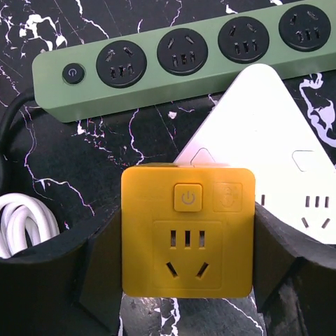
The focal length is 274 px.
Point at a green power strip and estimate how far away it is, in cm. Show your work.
Pixel: (200, 56)
Opposite edges: (196, 22), (210, 92)
Size in the image = √((210 − 196)² + (92 − 22)²) = 71 px
True size ≈ 5.1 cm
Distance = focal length × true size / size in the image = 274 × 5.1 / 71 = 19.7 cm
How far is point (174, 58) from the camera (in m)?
0.20
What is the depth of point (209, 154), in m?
0.17
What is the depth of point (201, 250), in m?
0.12
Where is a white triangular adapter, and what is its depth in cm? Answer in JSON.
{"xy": [276, 175], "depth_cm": 17.4}
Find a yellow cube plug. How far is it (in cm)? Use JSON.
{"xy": [187, 231], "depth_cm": 11.8}
